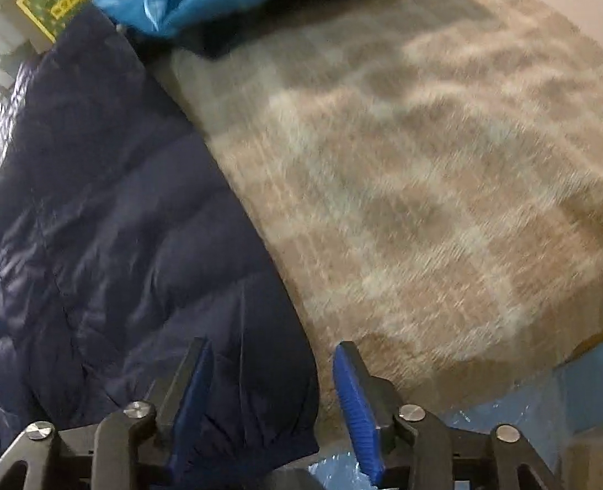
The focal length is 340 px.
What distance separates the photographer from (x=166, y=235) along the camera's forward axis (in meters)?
0.174

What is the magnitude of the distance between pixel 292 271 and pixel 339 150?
0.232 feet

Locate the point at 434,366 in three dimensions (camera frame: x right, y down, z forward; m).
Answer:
(0.054, 0.048, 0.123)

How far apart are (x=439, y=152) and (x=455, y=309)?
8.2 centimetres

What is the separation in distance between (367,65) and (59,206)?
0.241 metres

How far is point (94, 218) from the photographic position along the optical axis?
0.191m

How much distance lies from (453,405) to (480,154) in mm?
122

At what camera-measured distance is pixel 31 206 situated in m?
0.208

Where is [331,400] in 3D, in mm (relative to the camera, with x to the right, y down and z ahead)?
(13, 64, 128)

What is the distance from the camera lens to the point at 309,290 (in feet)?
0.491

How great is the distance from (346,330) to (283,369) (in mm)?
31

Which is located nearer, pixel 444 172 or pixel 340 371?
pixel 340 371

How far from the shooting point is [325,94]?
0.199m

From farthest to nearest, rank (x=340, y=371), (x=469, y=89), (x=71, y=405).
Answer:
1. (x=469, y=89)
2. (x=71, y=405)
3. (x=340, y=371)

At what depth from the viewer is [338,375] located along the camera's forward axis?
0.110m

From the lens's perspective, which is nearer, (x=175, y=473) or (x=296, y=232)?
(x=175, y=473)

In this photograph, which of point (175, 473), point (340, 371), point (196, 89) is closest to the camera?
point (175, 473)

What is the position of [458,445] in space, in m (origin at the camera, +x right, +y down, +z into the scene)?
(0.041, 0.050, 0.068)

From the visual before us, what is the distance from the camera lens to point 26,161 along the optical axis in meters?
0.230

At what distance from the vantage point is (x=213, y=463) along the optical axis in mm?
120

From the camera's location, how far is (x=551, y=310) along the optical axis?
0.386ft

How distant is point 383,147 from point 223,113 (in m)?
0.112

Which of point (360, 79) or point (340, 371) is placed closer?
point (340, 371)
